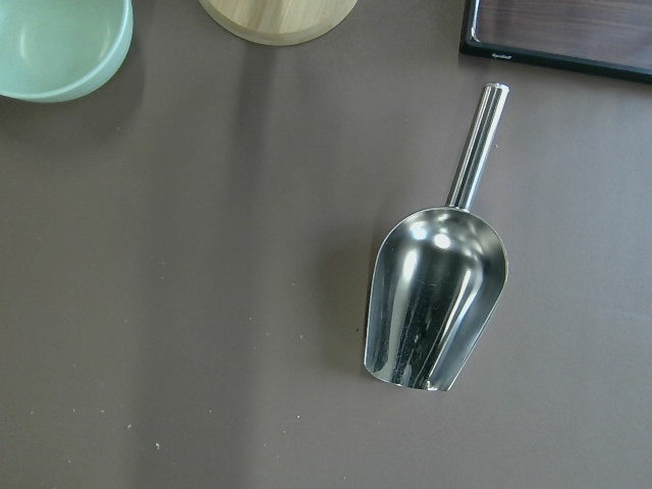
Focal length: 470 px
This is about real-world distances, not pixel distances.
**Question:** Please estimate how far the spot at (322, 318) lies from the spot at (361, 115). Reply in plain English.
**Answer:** 17.0 cm or so.

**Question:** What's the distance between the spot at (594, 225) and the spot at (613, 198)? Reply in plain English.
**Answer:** Just about 2.9 cm.

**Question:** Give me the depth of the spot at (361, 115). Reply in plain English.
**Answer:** Roughly 39.0 cm from the viewpoint.

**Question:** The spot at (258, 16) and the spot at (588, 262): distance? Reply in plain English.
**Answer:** They're about 33.8 cm apart.

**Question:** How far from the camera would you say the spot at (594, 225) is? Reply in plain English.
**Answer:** I'd say 39.3 cm.

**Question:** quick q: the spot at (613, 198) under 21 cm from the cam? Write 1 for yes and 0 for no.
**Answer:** 0

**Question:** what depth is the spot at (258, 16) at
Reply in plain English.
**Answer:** 38.1 cm or so.

